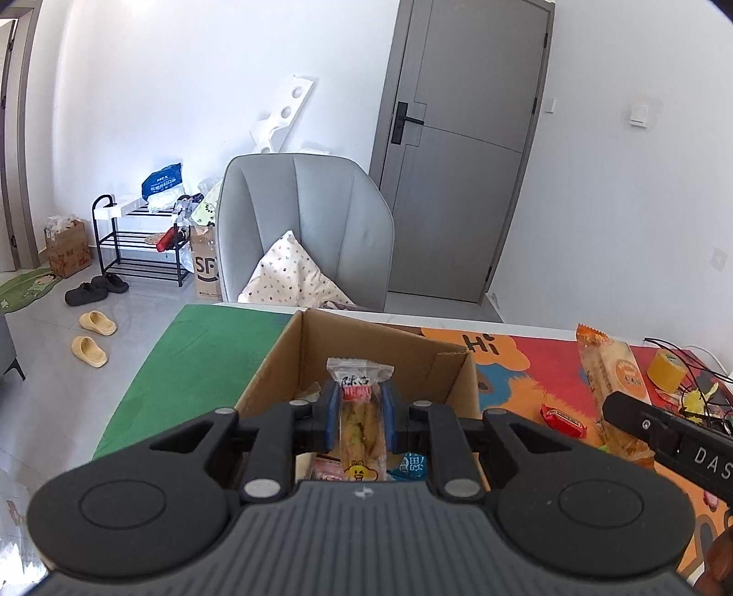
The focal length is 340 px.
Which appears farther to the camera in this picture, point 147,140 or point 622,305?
point 147,140

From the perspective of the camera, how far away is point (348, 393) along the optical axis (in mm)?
133

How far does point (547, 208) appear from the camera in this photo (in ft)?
4.684

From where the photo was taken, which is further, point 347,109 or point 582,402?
point 347,109

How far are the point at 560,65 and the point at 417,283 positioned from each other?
1.524 m

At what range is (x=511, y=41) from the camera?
49.57 inches

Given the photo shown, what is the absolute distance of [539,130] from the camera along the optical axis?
147.0 centimetres

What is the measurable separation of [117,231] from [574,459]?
234.1cm

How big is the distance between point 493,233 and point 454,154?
0.517 meters

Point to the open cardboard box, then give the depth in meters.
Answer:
[284, 362], 0.258 meters

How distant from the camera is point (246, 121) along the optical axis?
1.473 meters

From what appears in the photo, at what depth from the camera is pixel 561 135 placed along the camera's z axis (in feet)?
4.215

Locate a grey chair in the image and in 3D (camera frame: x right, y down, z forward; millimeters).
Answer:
(303, 229), at (-145, -190, 812)

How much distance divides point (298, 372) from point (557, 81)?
1.858 metres

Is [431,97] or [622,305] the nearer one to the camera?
[622,305]

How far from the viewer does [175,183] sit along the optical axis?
61.51 inches

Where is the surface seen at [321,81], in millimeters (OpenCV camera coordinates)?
(-198, -1099, 1394)

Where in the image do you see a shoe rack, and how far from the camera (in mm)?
(138,243), 1716 mm

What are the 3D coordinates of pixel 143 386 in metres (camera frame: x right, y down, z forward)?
(-0.225, 0.081, 0.292)

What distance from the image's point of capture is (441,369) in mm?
282

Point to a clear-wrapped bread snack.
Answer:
(362, 431)
